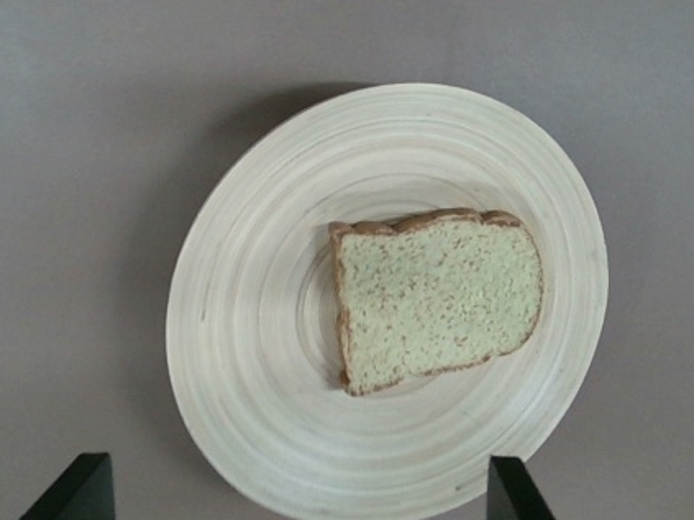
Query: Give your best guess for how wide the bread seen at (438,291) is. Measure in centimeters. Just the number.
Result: 14
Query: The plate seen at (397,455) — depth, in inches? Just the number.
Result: 18
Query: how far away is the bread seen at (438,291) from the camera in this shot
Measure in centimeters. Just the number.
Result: 43
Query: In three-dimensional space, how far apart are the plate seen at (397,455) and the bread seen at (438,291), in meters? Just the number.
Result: 0.13
